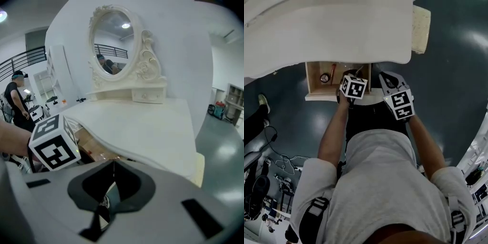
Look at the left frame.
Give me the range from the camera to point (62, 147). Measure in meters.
approx. 0.084 m
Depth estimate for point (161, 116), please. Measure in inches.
approx. 9.5 in
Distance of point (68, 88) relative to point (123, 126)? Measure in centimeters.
approx. 137.3 cm
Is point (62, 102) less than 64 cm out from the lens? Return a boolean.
false
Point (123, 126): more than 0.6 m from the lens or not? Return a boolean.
false
